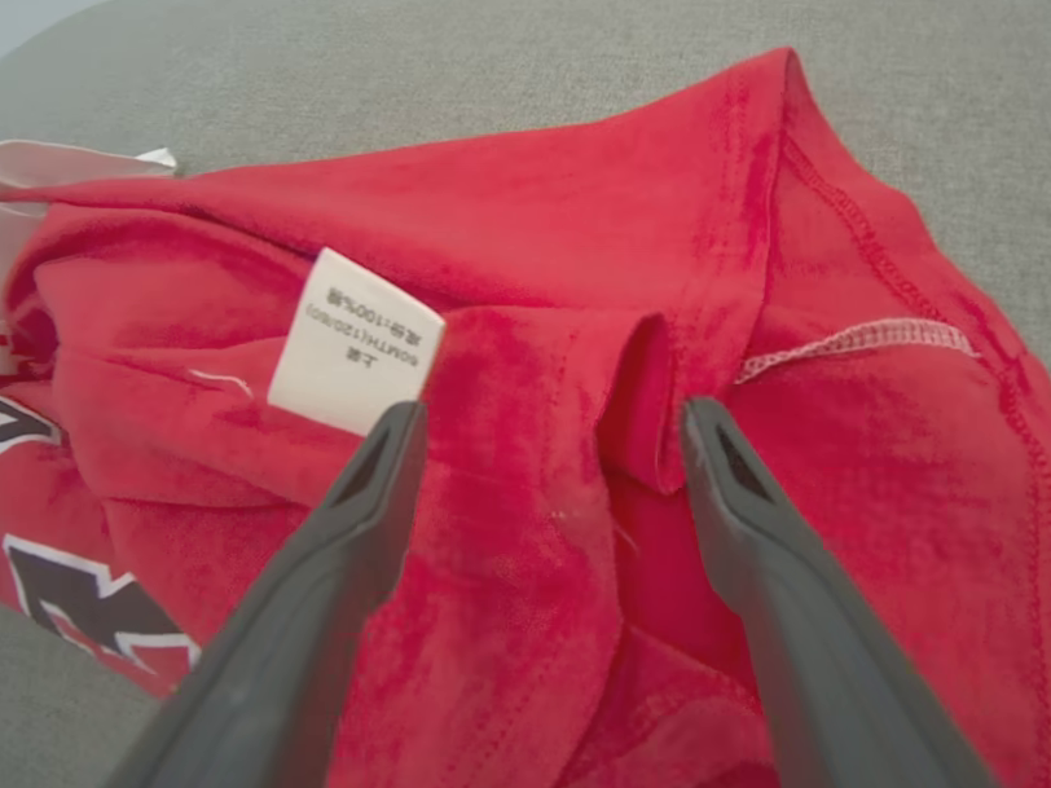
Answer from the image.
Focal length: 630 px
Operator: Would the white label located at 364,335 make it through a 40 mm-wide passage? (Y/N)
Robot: Y
